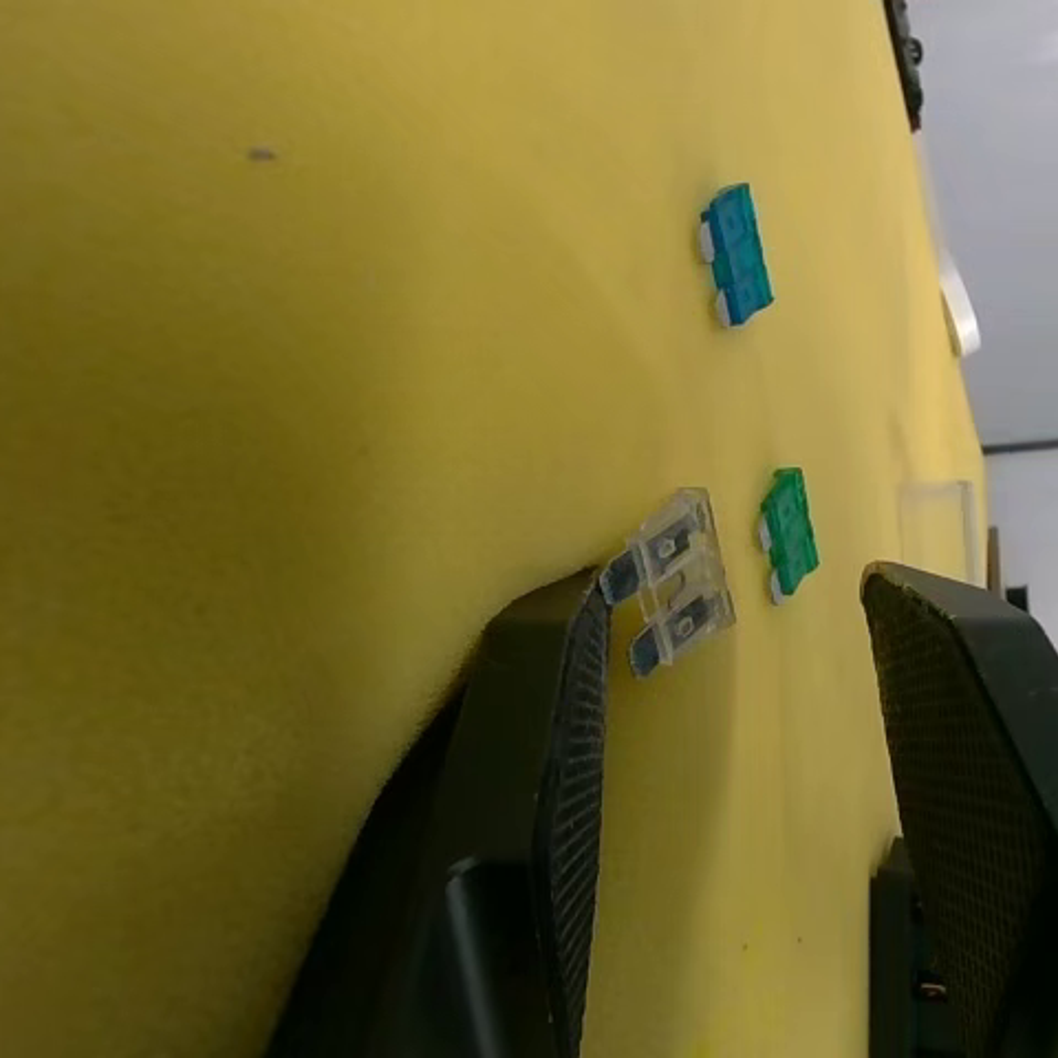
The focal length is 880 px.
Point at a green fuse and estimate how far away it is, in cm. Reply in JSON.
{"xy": [785, 532], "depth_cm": 14.4}
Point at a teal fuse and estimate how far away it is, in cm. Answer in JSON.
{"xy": [732, 252], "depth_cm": 13.2}
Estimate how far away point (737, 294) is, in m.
0.134
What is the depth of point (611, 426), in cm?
9.8
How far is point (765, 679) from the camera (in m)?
0.137
